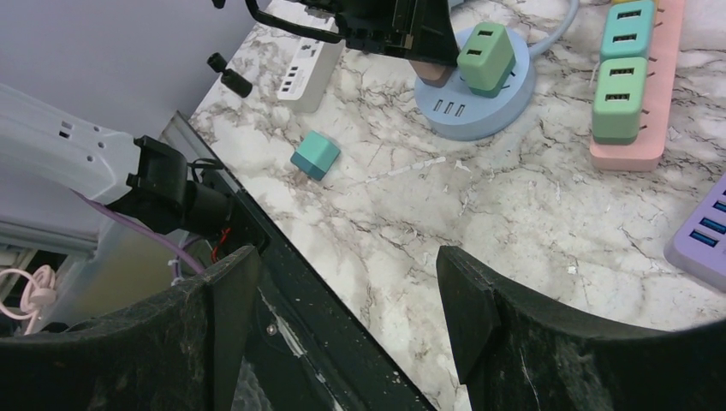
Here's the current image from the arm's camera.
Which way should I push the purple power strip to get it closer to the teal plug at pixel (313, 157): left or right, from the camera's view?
left
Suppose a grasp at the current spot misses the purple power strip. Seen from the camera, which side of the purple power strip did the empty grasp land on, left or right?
left
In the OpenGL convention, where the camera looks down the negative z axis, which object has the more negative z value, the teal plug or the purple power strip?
the teal plug
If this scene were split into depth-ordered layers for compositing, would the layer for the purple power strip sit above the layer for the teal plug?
yes
